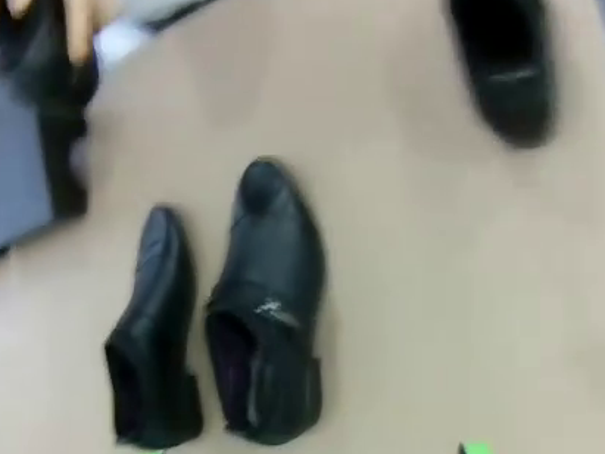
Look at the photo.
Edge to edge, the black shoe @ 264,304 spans 4in.
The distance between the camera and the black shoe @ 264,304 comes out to 18in.
